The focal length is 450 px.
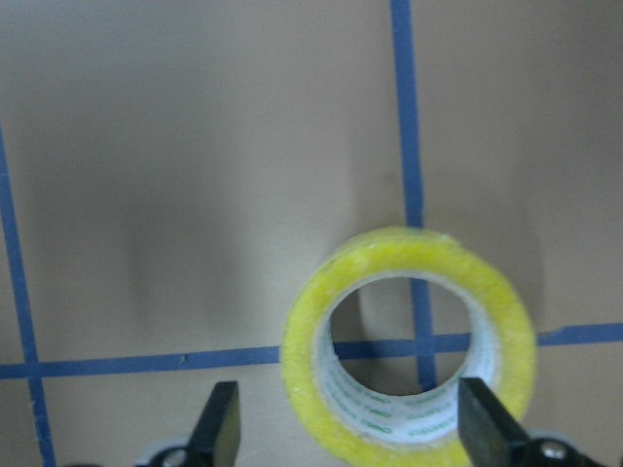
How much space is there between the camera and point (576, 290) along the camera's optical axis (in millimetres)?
234

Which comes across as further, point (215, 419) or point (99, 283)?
point (99, 283)

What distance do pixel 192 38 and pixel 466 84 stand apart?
0.486ft

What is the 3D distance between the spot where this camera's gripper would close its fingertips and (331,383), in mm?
73

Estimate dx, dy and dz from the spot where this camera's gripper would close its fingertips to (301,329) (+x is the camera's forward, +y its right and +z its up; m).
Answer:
(0.049, -0.017, 0.013)

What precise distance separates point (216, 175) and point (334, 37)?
9.7cm

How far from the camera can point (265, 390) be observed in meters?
0.27

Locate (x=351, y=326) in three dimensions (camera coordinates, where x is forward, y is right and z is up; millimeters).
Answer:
(253, 21, -52)

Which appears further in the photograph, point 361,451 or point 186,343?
point 186,343

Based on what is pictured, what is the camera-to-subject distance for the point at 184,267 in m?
0.26

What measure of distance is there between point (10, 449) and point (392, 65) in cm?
33.9

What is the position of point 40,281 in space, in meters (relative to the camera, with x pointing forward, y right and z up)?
(0.279, -0.168, -0.030)

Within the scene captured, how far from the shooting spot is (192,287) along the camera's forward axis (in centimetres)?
26.4

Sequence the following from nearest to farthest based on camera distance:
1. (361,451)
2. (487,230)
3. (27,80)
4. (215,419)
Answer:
(215,419) < (361,451) < (487,230) < (27,80)

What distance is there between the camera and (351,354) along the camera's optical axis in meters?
0.25

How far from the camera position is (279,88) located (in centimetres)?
24.4

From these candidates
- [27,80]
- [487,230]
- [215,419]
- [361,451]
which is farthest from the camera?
[27,80]

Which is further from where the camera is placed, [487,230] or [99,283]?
[99,283]

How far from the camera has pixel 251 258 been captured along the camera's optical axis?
0.26 meters

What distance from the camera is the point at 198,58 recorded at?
24.8 centimetres

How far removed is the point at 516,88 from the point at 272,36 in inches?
5.06

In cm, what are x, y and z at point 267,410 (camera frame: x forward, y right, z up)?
(26.7, -2.7, -10.4)

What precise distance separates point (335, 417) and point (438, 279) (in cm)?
8.0

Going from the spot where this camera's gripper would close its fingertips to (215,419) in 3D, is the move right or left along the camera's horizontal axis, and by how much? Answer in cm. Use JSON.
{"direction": "left", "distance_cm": 3.9}

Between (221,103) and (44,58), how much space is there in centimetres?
11.0

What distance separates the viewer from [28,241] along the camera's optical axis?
0.908ft

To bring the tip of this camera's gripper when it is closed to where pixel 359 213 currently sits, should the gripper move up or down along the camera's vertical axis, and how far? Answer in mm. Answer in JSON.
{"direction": "up", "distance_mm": 68}
